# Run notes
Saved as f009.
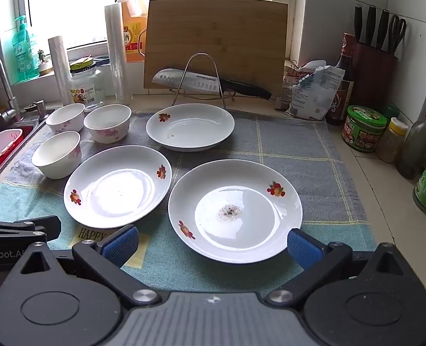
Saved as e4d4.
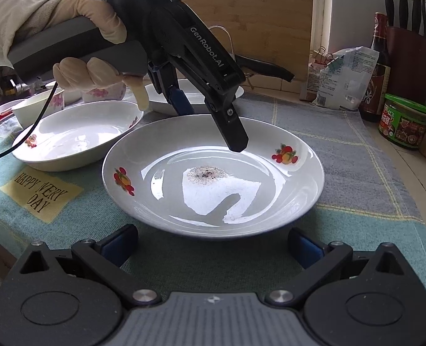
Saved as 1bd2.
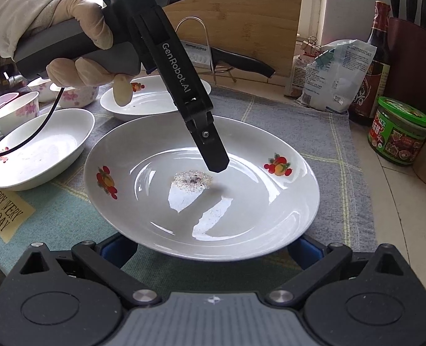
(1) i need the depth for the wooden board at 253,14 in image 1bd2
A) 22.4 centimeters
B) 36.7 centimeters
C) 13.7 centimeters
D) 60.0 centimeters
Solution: B) 36.7 centimeters
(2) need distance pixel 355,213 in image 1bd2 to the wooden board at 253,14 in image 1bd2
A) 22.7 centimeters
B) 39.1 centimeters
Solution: B) 39.1 centimeters
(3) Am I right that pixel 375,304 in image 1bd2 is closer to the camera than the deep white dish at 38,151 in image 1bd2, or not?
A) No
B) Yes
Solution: B) Yes
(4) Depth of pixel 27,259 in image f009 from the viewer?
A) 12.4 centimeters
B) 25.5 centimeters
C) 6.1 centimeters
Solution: C) 6.1 centimeters
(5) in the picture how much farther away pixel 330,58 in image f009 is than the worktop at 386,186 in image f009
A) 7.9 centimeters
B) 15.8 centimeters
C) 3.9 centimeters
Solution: B) 15.8 centimeters
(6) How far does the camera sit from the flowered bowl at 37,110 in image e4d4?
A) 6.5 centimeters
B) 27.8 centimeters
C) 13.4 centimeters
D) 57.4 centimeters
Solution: B) 27.8 centimeters
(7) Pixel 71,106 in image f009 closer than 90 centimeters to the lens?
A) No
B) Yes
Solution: B) Yes
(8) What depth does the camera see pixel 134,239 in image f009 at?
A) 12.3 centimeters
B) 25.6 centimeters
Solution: A) 12.3 centimeters
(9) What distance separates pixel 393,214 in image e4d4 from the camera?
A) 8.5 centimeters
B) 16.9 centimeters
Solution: B) 16.9 centimeters
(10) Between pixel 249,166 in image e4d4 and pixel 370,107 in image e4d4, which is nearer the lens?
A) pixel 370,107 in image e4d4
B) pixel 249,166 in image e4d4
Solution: B) pixel 249,166 in image e4d4
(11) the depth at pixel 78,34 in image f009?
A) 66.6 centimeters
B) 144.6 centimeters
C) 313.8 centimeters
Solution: A) 66.6 centimeters
